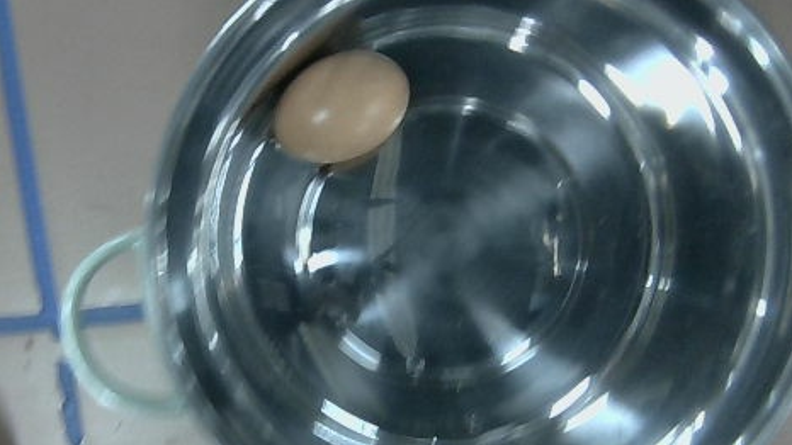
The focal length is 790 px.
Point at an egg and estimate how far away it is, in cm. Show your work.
Location: (340, 109)
Edge pixels: (294, 155), (390, 59)
Size in pixels = √((390 − 294)² + (155 − 59)²) = 136 px
Actual size ≈ 5.6 cm
Depth = focal length × actual size / size in pixels = 790 × 5.6 / 136 = 32.5 cm
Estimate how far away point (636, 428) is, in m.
0.314
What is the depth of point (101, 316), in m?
0.402
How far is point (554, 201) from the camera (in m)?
0.358
